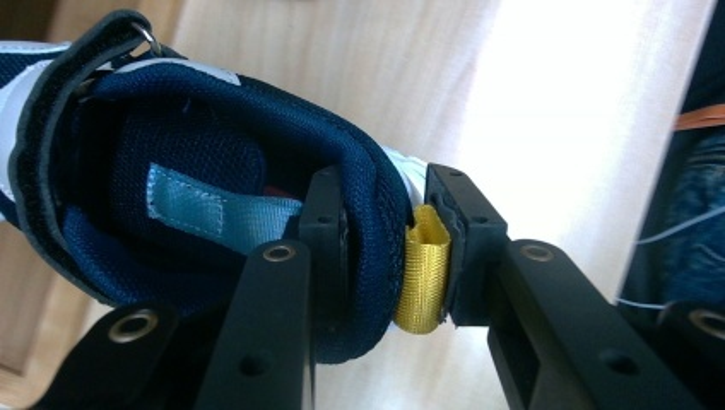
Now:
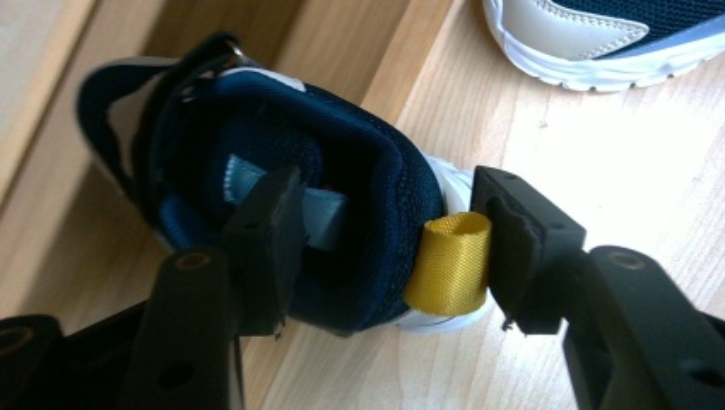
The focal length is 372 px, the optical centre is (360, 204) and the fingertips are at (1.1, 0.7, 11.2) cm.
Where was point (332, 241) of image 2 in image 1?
[39, 93]
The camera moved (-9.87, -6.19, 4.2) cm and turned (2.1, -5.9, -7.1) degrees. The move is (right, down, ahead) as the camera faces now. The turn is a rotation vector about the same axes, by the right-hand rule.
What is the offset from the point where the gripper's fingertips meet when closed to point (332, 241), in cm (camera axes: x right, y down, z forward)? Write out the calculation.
Match in image 1: (39, 93)
Lens distortion: small
Corrected for the turn = (39, 93) rotated by (-2.1, 5.9, 7.1) degrees = (117, 82)
Parallax in x = 117 - 332 = -215 px
Pixels from centre = 117 - 360 = -243 px
Depth = (focal length × move right - pixels from centre × move ahead) / parallax = (372 × (-9.87) - (-243) × 4.2) / (-215) = (-3671.64 - (-1020.6)) / (-215) = -2651.04 / (-215) = 12.3 cm
Right of the camera = (x - centre x) × depth / focal length = (332 - 360) × 12.3 / 372 = -0.9 cm
Down from the camera = (y - centre y) × depth / focal length = (241 - 204) × 12.3 / 372 = 1.2 cm
Offset = (right, down, depth) - fingertips = (-0.9, 1.2, 12.3) - (1.1, 0.7, 11.2) = (-2.0, 0.5, 1.1) cm
Between the fingers? maybe
